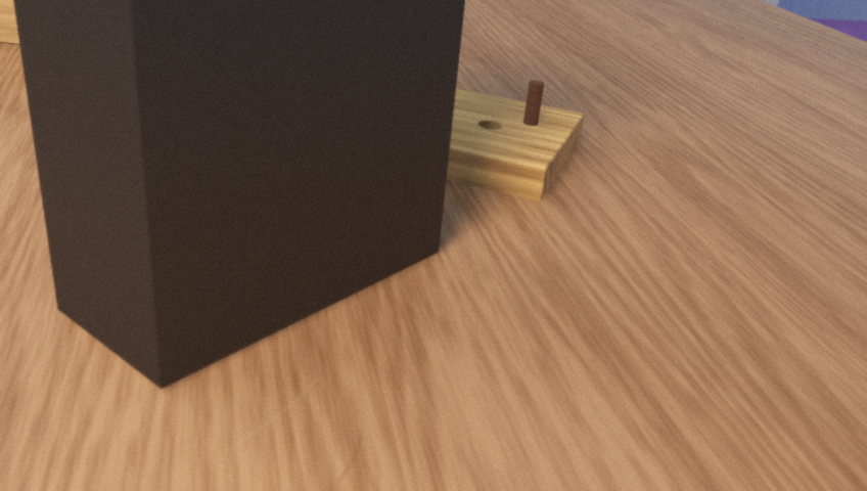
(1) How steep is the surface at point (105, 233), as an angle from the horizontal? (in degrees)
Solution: 90
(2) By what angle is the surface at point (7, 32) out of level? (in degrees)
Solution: 90
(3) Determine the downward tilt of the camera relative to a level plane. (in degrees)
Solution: 28
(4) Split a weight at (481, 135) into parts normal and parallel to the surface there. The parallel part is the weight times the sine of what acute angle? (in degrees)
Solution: 0
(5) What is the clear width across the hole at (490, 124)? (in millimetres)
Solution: 11
